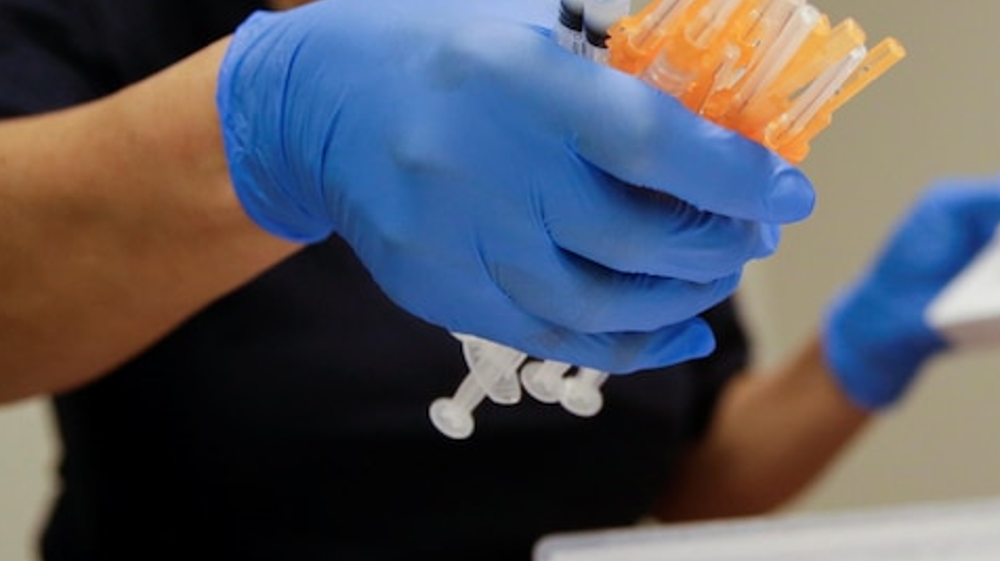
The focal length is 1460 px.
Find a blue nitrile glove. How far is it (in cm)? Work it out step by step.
Position in the image: (496, 171)
Edge pixels: (223, 66), (744, 263)
Apparent size = √((744 − 223)² + (263 − 66)²) = 557 px
True size ≈ 13.7 cm
Distance from the camera = focal length × true size / apparent size = 1460 × 13.7 / 557 = 35.9 cm
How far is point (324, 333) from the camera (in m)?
0.60
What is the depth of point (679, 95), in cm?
34.7
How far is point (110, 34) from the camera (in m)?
0.60
